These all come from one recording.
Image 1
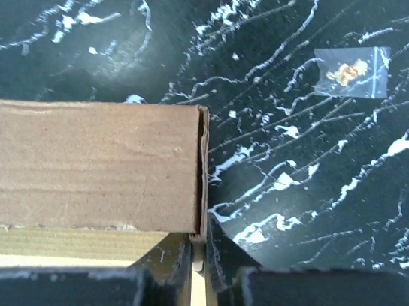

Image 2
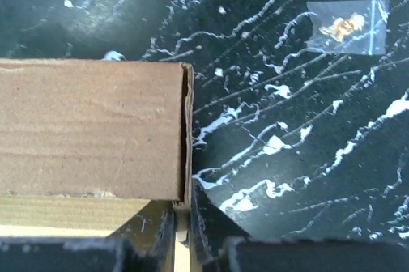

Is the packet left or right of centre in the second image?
right
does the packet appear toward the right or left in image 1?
right
